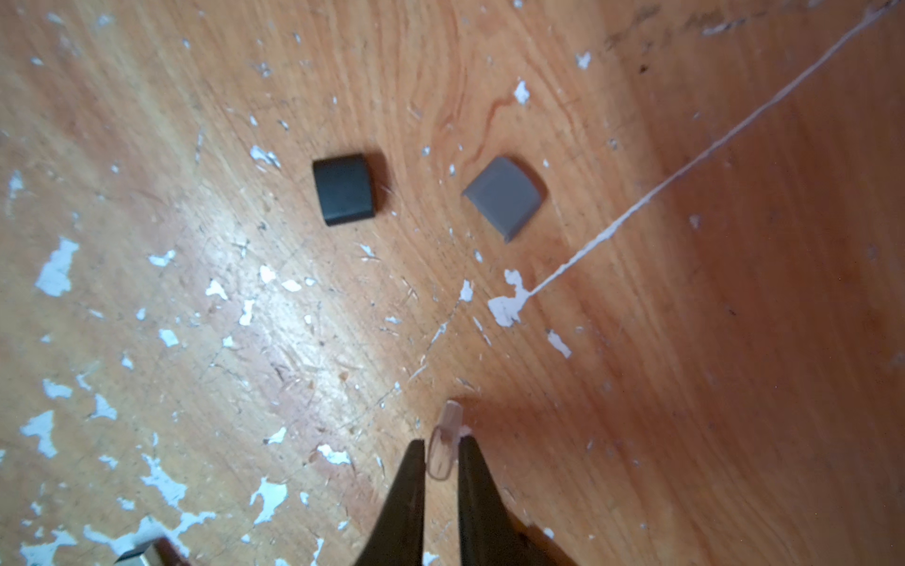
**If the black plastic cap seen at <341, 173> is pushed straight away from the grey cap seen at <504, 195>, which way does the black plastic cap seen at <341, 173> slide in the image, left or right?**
Left

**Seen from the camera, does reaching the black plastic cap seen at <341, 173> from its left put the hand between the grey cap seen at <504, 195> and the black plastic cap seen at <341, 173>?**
No

